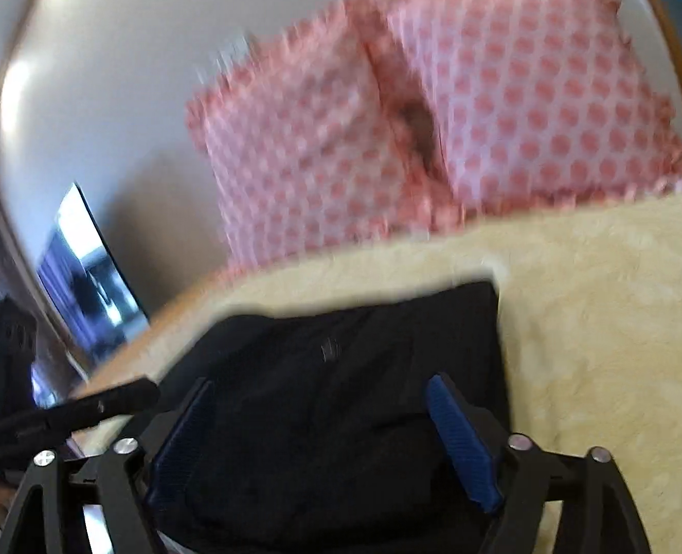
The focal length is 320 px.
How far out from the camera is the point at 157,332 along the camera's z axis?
0.552 metres

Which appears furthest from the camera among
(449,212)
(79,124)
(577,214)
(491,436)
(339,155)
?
(79,124)

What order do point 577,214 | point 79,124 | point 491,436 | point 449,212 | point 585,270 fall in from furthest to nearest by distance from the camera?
point 79,124 > point 449,212 > point 577,214 > point 585,270 > point 491,436

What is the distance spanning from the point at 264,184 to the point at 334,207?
0.146m

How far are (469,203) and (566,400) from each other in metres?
0.333

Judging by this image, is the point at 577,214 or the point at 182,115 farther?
the point at 182,115

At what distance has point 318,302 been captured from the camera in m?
0.371

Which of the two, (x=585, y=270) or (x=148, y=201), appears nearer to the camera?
(x=585, y=270)

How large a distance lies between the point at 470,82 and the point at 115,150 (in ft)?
3.429

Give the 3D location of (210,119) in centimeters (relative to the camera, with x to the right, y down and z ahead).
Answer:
(-28.2, -35.4, 59.9)

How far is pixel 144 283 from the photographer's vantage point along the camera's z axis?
105.9cm

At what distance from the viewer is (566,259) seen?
0.236 m

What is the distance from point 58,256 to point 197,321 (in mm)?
1141

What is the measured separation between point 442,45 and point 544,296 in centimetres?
36.2

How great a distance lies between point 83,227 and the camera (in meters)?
0.797

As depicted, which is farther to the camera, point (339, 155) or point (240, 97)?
point (240, 97)

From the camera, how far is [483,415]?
8.2 cm

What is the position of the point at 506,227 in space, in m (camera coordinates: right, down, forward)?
(0.199, -0.062, 0.342)

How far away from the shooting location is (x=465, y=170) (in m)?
0.401

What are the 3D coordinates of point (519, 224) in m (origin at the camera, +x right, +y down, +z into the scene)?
(0.214, -0.065, 0.335)

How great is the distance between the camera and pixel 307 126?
1.594 feet

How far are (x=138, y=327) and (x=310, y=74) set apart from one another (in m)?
0.953

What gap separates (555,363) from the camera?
0.498 feet
